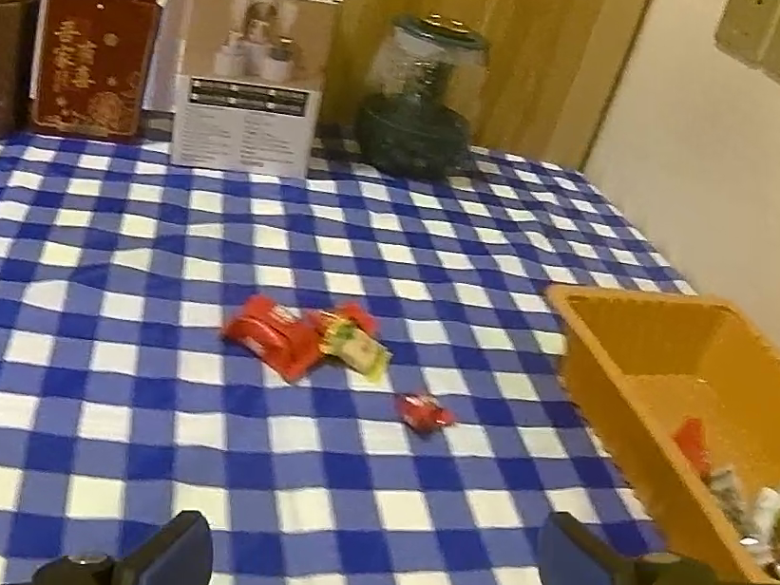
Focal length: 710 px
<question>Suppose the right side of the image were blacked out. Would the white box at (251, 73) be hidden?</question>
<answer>No</answer>
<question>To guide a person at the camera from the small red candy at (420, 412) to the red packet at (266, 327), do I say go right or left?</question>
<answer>Left</answer>
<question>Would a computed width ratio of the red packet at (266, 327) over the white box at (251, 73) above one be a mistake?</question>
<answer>Yes</answer>
